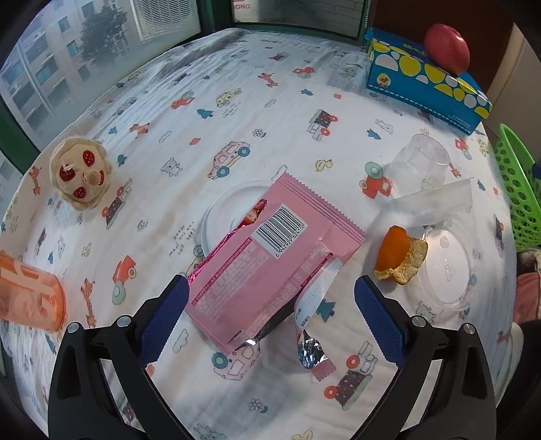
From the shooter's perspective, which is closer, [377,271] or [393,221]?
[377,271]

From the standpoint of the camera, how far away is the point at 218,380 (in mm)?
118

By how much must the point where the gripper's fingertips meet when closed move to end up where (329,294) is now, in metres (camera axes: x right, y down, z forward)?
(0.044, 0.022, 0.015)

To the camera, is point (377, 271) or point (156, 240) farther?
point (156, 240)

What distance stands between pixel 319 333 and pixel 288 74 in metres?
0.348

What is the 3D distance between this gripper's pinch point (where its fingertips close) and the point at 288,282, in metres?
0.013

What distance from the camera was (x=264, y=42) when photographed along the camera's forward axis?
14.40 inches

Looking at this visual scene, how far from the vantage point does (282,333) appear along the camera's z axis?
5.28 inches

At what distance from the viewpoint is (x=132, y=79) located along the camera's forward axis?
0.297 m

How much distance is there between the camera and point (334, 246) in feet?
0.440

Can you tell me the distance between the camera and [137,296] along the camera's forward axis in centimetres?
14.3

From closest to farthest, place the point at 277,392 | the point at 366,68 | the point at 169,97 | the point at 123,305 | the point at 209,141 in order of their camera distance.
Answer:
the point at 277,392
the point at 123,305
the point at 209,141
the point at 169,97
the point at 366,68

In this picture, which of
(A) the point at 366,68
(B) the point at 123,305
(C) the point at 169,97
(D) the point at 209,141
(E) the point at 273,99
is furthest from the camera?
(A) the point at 366,68

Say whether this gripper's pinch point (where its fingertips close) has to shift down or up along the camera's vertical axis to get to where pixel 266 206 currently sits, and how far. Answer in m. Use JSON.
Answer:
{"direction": "up", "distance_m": 0.043}

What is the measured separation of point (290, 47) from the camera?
13.48 inches

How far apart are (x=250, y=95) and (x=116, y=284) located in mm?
278

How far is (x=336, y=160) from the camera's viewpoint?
19.8 cm

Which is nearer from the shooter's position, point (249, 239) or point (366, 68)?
point (249, 239)

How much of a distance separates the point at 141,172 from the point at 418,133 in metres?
0.359

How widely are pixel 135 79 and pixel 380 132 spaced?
476mm

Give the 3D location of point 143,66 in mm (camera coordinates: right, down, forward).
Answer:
(-298, -353, 316)

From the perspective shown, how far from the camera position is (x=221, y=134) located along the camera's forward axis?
21.8cm

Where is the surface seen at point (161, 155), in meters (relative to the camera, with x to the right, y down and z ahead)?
(-0.128, -0.073, 0.210)

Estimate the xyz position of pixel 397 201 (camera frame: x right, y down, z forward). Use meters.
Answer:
(0.121, -0.016, 0.177)

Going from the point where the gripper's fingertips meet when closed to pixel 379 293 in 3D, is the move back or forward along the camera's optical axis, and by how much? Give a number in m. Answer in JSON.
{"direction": "back", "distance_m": 0.044}

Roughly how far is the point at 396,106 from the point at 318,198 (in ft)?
0.797

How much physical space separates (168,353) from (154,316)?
9.4cm
